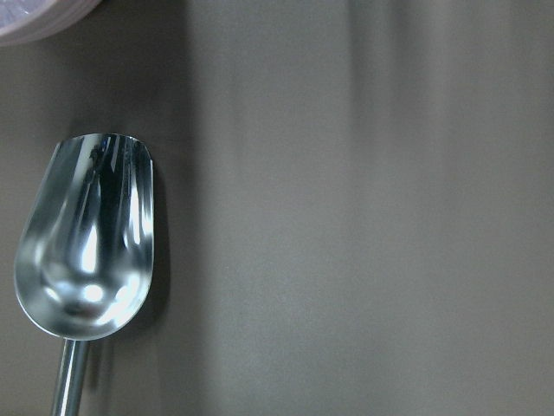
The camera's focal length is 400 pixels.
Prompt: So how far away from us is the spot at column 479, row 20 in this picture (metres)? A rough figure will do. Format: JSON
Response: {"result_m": 0.29}

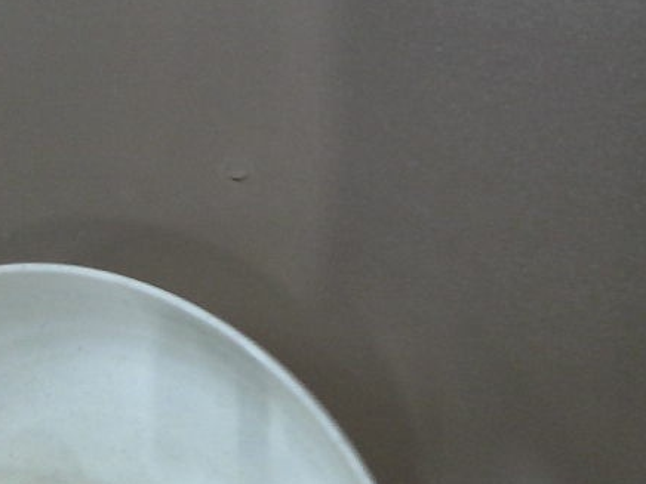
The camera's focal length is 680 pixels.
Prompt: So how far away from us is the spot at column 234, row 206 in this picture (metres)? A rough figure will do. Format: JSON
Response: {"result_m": 0.19}

